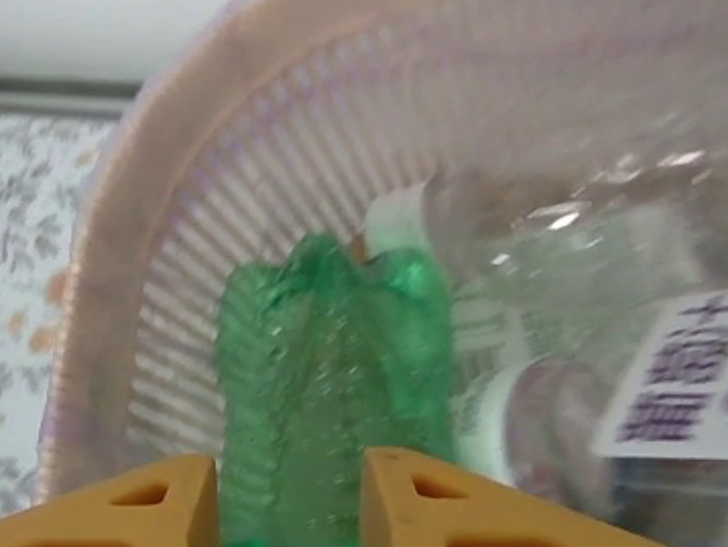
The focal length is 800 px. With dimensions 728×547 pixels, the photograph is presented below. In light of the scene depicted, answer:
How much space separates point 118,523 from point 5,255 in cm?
53.6

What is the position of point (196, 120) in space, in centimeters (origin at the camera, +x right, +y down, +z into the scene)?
(-4.0, -3.6, 18.5)

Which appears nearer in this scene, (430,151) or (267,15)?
(267,15)

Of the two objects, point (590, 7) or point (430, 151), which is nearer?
point (590, 7)

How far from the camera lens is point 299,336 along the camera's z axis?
0.196 meters

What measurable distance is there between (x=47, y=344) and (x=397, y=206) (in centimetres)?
36.7

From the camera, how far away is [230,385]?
197 mm

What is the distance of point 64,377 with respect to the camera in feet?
0.509

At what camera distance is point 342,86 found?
0.208 meters

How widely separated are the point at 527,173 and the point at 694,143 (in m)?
0.048

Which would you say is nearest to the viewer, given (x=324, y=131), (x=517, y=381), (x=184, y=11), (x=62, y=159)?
(x=517, y=381)

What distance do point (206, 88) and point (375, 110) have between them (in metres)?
0.053

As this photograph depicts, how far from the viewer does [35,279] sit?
1.768 feet

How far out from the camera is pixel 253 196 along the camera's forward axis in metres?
0.211

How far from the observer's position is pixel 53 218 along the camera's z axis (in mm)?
554

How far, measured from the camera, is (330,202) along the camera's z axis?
0.230m

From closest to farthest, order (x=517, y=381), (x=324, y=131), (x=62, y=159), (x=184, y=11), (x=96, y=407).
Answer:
(x=96, y=407) < (x=517, y=381) < (x=324, y=131) < (x=184, y=11) < (x=62, y=159)

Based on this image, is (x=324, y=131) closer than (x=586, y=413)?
No

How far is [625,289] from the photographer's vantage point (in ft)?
0.740

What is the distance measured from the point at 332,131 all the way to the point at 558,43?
0.208ft

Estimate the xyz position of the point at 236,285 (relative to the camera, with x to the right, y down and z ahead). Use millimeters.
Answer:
(-33, 3, 205)

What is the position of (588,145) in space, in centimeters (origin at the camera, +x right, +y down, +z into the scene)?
(6.4, -3.7, 23.5)

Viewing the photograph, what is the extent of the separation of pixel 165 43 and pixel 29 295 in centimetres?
20.3
